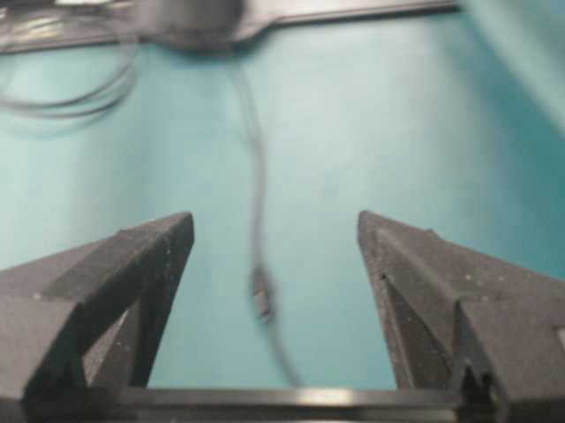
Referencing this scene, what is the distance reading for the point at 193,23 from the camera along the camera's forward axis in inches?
19.84

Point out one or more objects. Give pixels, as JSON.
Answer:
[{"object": "joint", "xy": [262, 295]}]

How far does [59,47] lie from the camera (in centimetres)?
51.2
